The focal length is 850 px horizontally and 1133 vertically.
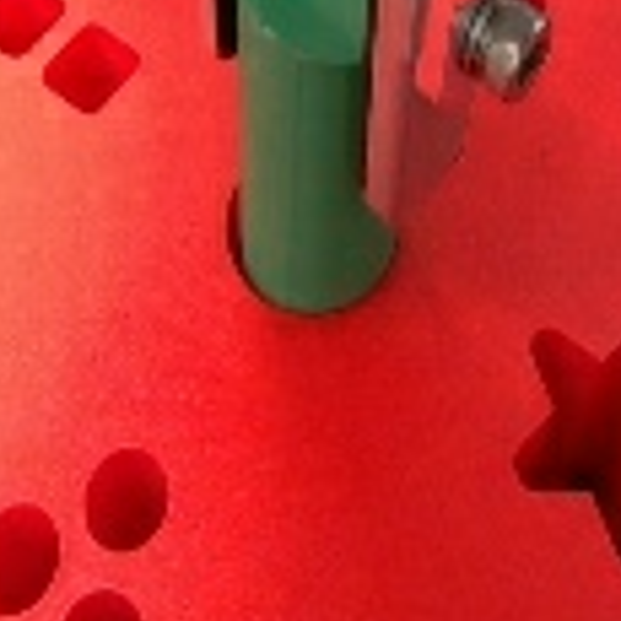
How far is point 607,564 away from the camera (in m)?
0.145

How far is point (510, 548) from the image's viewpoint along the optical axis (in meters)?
0.146

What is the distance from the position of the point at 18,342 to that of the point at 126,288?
22 millimetres

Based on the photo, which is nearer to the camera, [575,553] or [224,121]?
[575,553]

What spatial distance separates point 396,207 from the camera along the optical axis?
0.450 ft

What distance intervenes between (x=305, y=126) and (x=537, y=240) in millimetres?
61

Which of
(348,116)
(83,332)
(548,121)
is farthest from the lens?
(548,121)

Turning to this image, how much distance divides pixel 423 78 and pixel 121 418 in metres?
0.076

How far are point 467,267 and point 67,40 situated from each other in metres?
0.103

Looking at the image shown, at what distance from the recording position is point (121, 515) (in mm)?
160

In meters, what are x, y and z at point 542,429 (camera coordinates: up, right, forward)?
(-0.016, 0.043, 0.157)

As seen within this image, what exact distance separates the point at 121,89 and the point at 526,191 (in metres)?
0.092

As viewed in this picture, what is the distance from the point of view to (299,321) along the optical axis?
16.5cm

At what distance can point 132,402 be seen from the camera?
0.158m

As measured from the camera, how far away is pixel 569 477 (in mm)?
185

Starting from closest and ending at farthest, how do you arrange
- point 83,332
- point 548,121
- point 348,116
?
1. point 348,116
2. point 83,332
3. point 548,121

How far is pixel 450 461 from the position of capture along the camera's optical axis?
0.500 feet

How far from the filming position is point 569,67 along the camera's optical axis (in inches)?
7.62

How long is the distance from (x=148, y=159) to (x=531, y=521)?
0.097 metres

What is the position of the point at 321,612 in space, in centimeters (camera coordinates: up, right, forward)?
(-3.7, 0.2, 14.1)

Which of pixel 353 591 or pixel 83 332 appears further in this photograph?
pixel 83 332

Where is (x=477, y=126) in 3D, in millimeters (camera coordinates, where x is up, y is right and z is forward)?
(31, 37, 186)

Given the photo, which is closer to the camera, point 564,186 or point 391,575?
point 391,575
